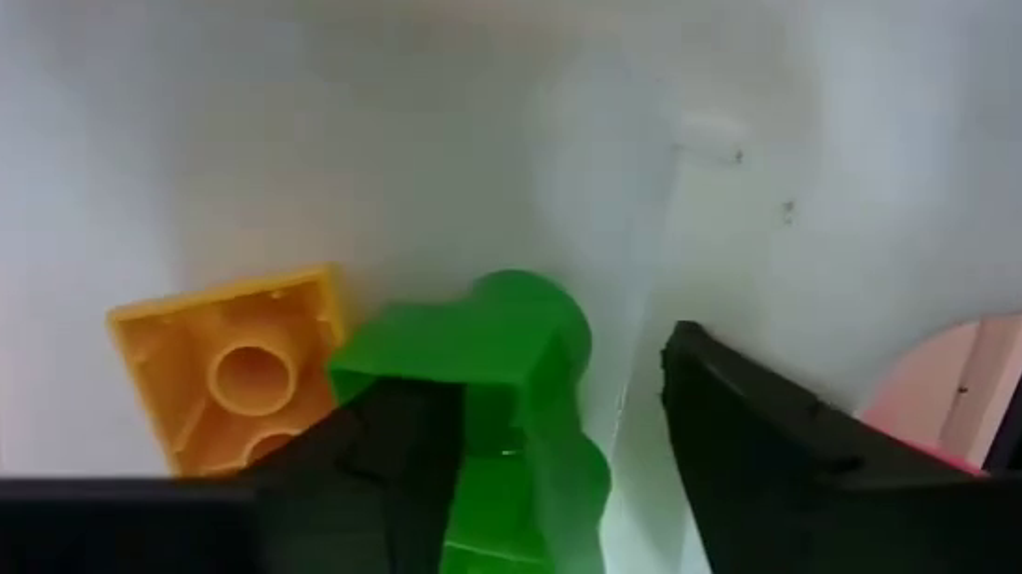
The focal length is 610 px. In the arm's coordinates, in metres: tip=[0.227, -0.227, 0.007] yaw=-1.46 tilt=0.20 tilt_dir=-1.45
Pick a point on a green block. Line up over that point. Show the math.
Green block: at (494, 390)
Going straight down, the gripper lands at: (563, 348)
Offset right in the image ≈ -0.016 m
Offset up in the image ≈ 0.007 m, ignoring height (the point only appears below the landing spot because of the viewpoint)
Image right, in the arm's axes = (cos(yaw), sin(yaw)) = (cos(-1.46), sin(-1.46)) = (0.111, -0.994)
Image up, in the arm's axes = (-sin(yaw), cos(yaw)) = (0.994, 0.111)
Move = offset right × image right + offset up × image up = -0.016 × (0.111, -0.994) + 0.007 × (0.994, 0.111) = (0.005, 0.017) m
New position = tip + move = (0.227, -0.227) + (0.005, 0.017) = (0.232, -0.210) m
Distance to move = √(0.005² + 0.017²) = 0.018 m
Lined up already (within 0.02 m)? 0.018 < 0.02, so yes
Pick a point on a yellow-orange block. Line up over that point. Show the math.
Yellow-orange block: at (235, 377)
Going straight down, the gripper lands at: (563, 348)
Offset right in the image ≈ -0.055 m
Offset up in the image ≈ 0.003 m
Image right, in the arm's axes = (cos(yaw), sin(yaw)) = (cos(-1.46), sin(-1.46)) = (0.111, -0.994)
Image up, in the arm's axes = (-sin(yaw), cos(yaw)) = (0.994, 0.111)
Move = offset right × image right + offset up × image up = -0.055 × (0.111, -0.994) + 0.003 × (0.994, 0.111) = (-0.003, 0.055) m
New position = tip + move = (0.227, -0.227) + (-0.003, 0.055) = (0.224, -0.172) m
Distance to move = √((-0.003)² + 0.055²) = 0.055 m
Lined up already (within 0.02 m)? 0.055 ≥ 0.02, so no
